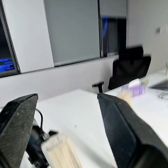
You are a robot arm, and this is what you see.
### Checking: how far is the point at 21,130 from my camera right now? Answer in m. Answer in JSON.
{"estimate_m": 0.063}

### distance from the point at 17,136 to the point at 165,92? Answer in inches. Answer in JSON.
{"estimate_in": 34.5}

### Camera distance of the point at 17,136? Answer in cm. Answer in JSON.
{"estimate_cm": 5.8}

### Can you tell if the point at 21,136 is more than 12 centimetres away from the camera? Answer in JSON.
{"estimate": false}

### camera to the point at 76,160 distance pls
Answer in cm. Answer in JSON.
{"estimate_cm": 14.8}

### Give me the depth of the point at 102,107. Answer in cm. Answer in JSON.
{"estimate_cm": 9.0}

